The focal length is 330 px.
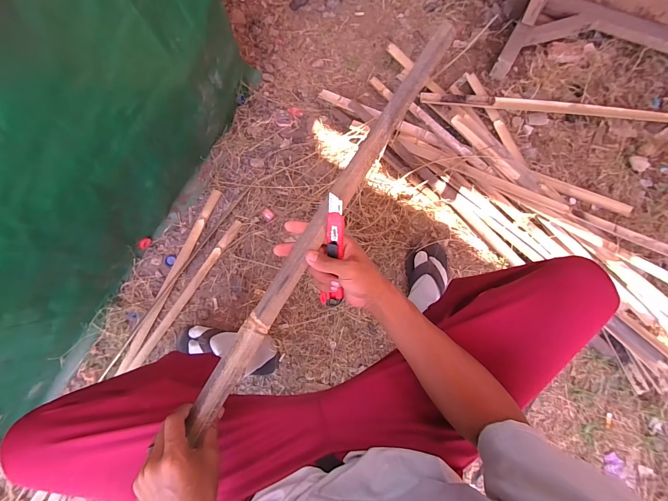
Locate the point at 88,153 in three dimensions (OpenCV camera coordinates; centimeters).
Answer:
(-41.6, -16.5, 55.3)

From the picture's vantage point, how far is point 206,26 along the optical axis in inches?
25.69

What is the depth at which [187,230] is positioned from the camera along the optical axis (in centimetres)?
91.7

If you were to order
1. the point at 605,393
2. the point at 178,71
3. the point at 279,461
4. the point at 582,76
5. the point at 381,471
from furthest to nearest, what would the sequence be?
the point at 582,76
the point at 605,393
the point at 178,71
the point at 279,461
the point at 381,471

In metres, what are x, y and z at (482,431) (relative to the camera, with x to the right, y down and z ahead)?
(0.182, 0.222, 0.399)

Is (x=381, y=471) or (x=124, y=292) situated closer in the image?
(x=381, y=471)

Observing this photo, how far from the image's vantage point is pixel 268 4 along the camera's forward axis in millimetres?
1113

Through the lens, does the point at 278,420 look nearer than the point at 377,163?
Yes

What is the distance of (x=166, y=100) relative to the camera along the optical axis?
2.095 feet

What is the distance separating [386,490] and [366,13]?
1.27m

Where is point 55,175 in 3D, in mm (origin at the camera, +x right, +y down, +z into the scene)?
(-444, -119, 520)

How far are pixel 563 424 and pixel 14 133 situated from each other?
1197 mm

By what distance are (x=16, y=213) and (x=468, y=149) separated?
967mm

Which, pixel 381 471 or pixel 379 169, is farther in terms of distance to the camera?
pixel 379 169

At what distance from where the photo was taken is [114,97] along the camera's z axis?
54.5 centimetres

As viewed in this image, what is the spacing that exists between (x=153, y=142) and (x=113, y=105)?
0.12 meters

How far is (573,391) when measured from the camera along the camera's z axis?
804 millimetres

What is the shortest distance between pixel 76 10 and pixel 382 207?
26.85 inches

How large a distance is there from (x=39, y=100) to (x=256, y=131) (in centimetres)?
57.7

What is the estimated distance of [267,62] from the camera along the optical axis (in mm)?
1058

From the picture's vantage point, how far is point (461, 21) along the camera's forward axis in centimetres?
102.6

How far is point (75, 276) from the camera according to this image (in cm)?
66.8

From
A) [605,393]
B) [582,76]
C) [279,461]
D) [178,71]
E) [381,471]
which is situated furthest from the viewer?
[582,76]
